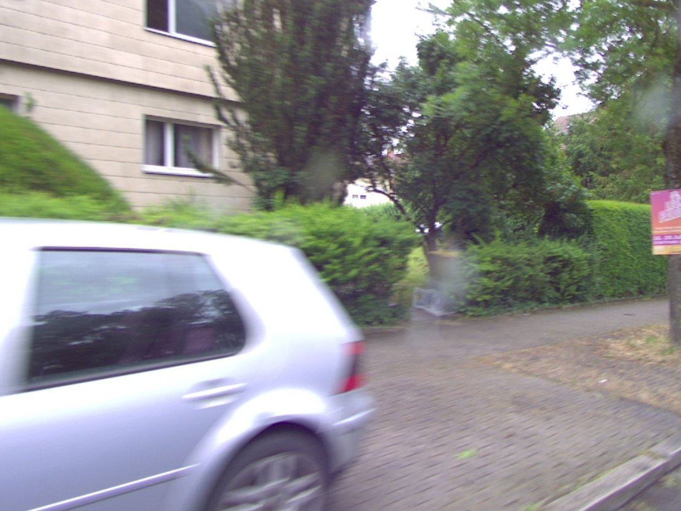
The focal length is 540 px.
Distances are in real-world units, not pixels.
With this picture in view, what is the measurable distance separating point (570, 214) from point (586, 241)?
0.78 metres

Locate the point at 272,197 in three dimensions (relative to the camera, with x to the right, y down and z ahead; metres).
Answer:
(-1.11, -0.92, 9.09)

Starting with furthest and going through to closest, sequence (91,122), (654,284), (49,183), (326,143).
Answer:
(654,284), (91,122), (326,143), (49,183)

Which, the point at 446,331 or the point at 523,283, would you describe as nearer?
the point at 446,331

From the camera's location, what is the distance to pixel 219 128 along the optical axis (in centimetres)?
1207

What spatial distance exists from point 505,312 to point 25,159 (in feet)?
25.6

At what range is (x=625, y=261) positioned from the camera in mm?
13193

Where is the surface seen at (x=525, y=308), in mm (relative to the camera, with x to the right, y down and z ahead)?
(3609, 995, 10382)

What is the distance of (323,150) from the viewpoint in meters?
9.34

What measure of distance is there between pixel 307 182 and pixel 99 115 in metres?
4.29

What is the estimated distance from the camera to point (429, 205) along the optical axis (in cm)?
1165

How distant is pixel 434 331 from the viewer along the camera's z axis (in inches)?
311

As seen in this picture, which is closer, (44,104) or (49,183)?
(49,183)

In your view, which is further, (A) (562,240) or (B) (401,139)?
(A) (562,240)

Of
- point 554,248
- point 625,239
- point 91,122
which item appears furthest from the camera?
point 625,239

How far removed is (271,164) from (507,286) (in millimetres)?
4946

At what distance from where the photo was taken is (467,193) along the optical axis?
32.6 ft

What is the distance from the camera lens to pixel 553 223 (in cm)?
1307

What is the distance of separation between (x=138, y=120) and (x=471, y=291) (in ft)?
23.3

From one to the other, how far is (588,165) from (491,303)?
1686 centimetres

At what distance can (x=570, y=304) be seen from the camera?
37.7 ft

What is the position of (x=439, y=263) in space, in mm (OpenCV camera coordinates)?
(1938, 143, 10462)

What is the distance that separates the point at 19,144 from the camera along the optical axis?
624 centimetres
